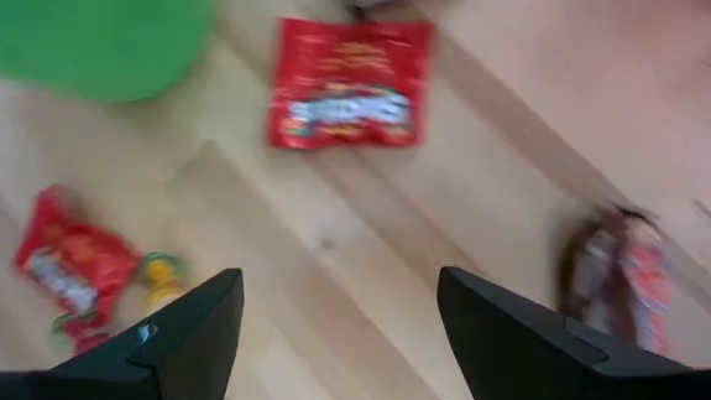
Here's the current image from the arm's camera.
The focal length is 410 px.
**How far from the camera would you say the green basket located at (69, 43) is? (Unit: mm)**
156 millimetres

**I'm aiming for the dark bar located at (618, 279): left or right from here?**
right

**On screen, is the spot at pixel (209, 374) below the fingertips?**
yes

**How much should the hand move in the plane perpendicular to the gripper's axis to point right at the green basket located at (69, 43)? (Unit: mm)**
106 millimetres to the left; 65 millimetres up

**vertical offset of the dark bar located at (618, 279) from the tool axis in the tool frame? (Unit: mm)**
29 millimetres down

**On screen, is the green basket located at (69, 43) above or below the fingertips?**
above

